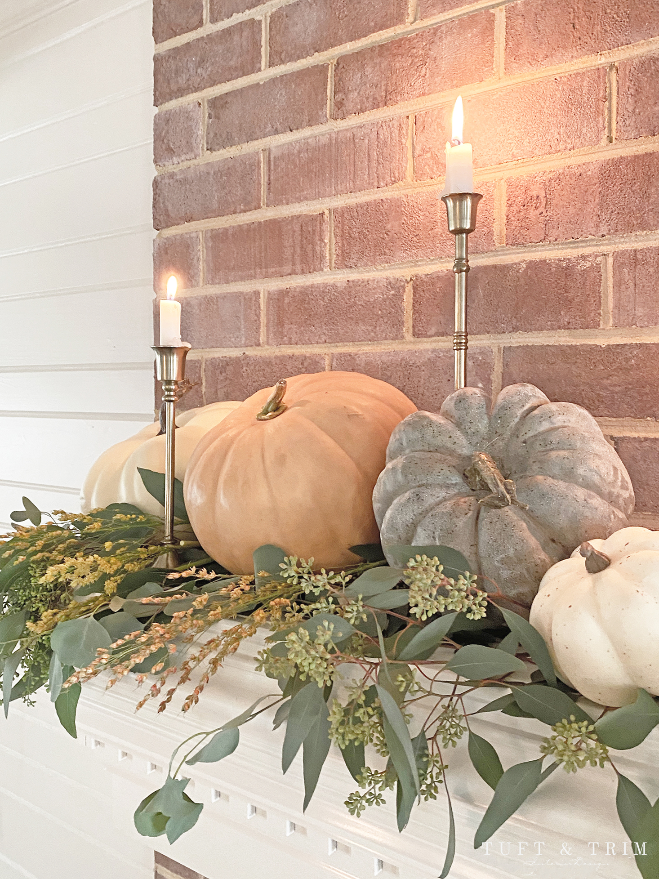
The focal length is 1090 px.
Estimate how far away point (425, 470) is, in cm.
86.6
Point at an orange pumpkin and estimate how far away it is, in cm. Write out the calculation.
Location: (294, 470)
Edges: (201, 541), (400, 391)
Span in the image = sqrt((400 - 201)^2 + (541 - 391)^2) = 249 px
True span: about 21.4 cm
Depth = focal length * true span / span in the image = 1090 * 21.4 / 249 = 93.7 cm
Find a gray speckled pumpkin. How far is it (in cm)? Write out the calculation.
Location: (502, 484)
Edges: (379, 479), (632, 489)
Span in the image = sqrt((632 - 379)^2 + (489 - 479)^2) = 253 px
True span: about 19.6 cm
Depth = focal length * true span / span in the image = 1090 * 19.6 / 253 = 84.4 cm
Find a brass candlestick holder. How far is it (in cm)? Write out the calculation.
Location: (171, 398)
Edges: (167, 567), (171, 347)
Span in the image = sqrt((171 - 167)^2 + (567 - 347)^2) = 220 px
True span: about 21.1 cm
Depth = focal length * true span / span in the image = 1090 * 21.1 / 220 = 104.5 cm
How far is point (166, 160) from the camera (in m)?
1.38
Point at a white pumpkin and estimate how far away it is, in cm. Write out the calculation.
Location: (147, 456)
Edges: (80, 507), (233, 400)
Span in the image = sqrt((233 - 80)^2 + (507 - 400)^2) = 187 px
True span: about 19.2 cm
Depth = focal length * true span / span in the image = 1090 * 19.2 / 187 = 111.9 cm
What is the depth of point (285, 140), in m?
1.25
